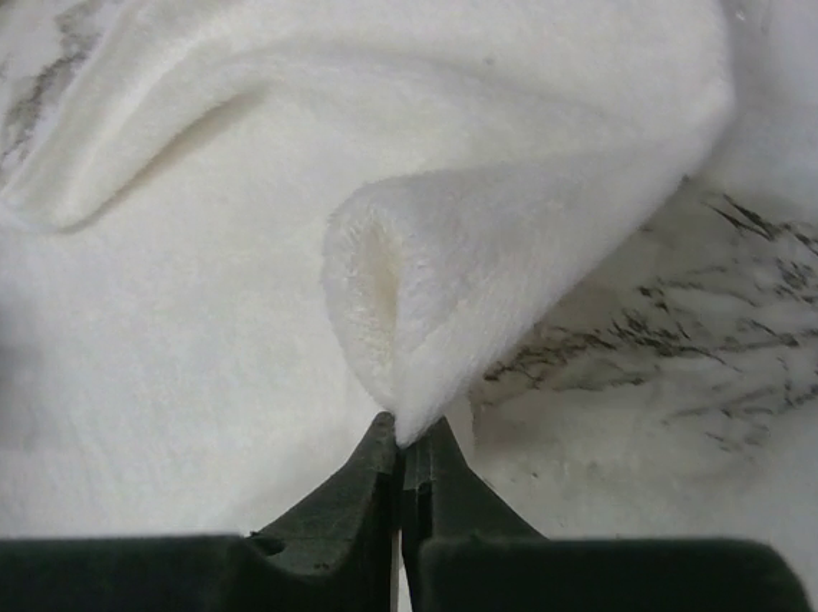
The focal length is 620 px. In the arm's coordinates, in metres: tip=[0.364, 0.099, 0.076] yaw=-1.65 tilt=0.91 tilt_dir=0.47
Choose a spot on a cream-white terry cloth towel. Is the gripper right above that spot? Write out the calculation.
Cream-white terry cloth towel: at (556, 99)
Spot straight below the gripper: (526, 381)
Offset right in the image ≈ 0.010 m
Offset up in the image ≈ 0.086 m
Image right, in the arm's axes = (cos(yaw), sin(yaw)) = (cos(-1.65), sin(-1.65)) = (-0.079, -0.997)
Image up, in the arm's axes = (-sin(yaw), cos(yaw)) = (0.997, -0.079)
Move = offset right × image right + offset up × image up = 0.010 × (-0.079, -0.997) + 0.086 × (0.997, -0.079) = (0.085, -0.017) m
Target = tip + move = (0.364, 0.099) + (0.085, -0.017) = (0.449, 0.082) m
Length of the move = √(0.085² + (-0.017)²) = 0.087 m
Lined up (within 0.02 m)? 0.087 ≥ 0.02, so no
